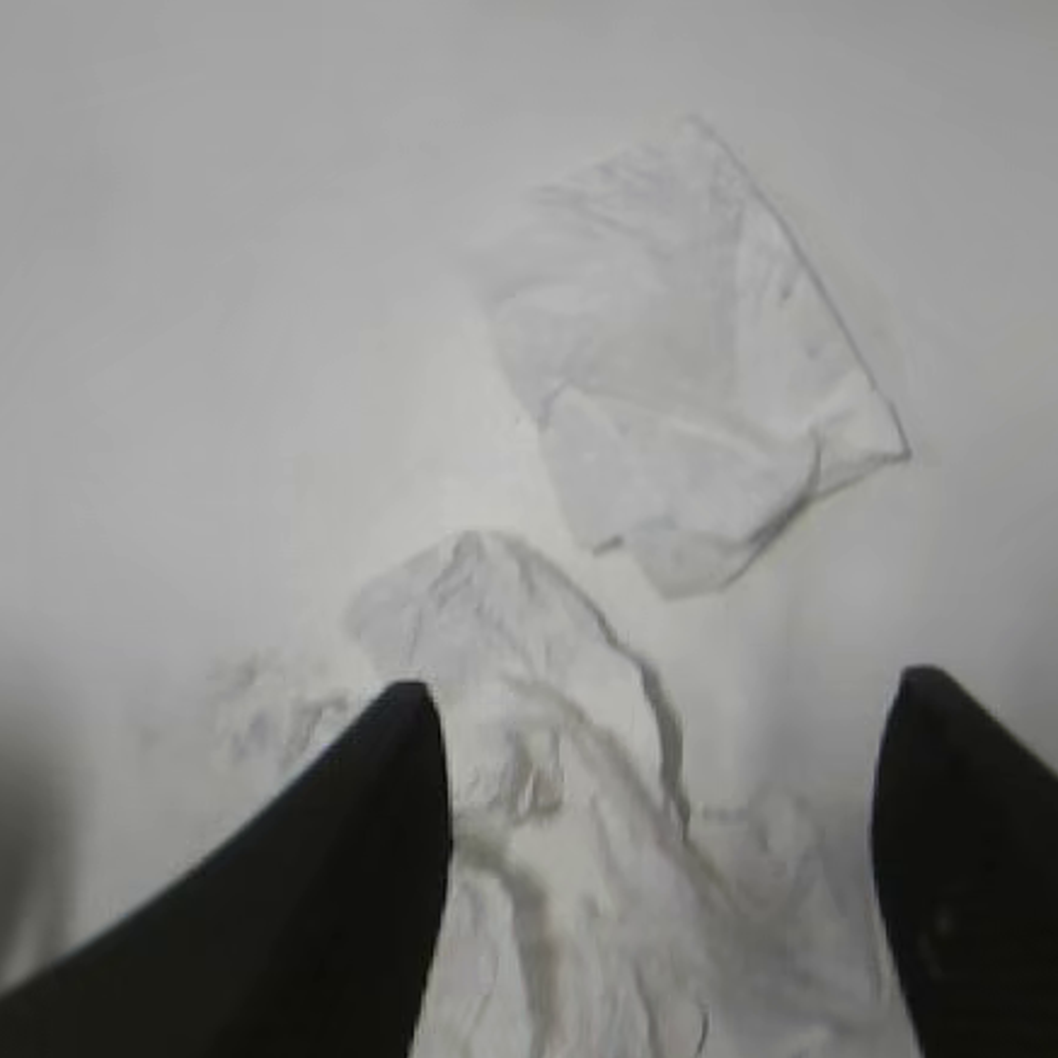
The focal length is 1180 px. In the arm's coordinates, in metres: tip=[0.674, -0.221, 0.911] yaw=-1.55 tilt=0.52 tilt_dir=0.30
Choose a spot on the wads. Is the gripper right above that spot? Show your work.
Wads: at (650, 451)
Where the gripper would land: (753, 687)
Offset right in the picture ≈ -0.021 m
Offset up in the picture ≈ 0.051 m
Picture right, in the arm's axes = (cos(yaw), sin(yaw)) = (cos(-1.55), sin(-1.55)) = (0.021, -1.000)
Picture up, in the arm's axes = (-sin(yaw), cos(yaw)) = (1.000, 0.021)
Move = offset right * picture right + offset up * picture up = -0.021 * (0.021, -1.000) + 0.051 * (1.000, 0.021) = (0.051, 0.022) m
Goal = tip + move = (0.674, -0.221) + (0.051, 0.022) = (0.725, -0.199) m
Length of the move = sqrt(0.051^2 + 0.022^2) = 0.056 m
Lined up (within 0.02 m)? 0.056 >= 0.02, so no
